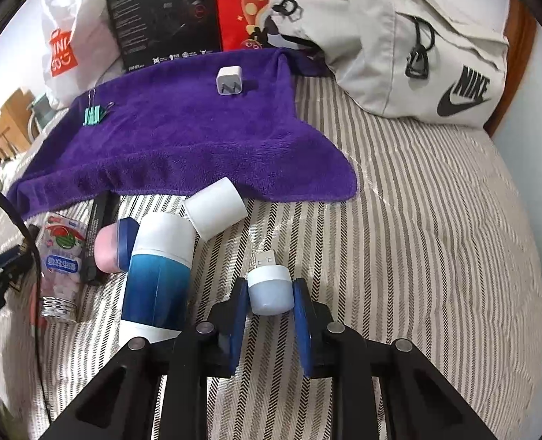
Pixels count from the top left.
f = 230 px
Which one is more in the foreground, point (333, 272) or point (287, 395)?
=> point (287, 395)
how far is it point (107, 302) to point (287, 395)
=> ~5.1 inches
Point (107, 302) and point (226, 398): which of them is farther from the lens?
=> point (107, 302)
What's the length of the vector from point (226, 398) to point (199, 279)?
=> ~2.9 inches
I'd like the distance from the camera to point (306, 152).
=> ~5.3 inches
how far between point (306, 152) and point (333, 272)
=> ~3.0 inches
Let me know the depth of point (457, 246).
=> ~5.3 inches
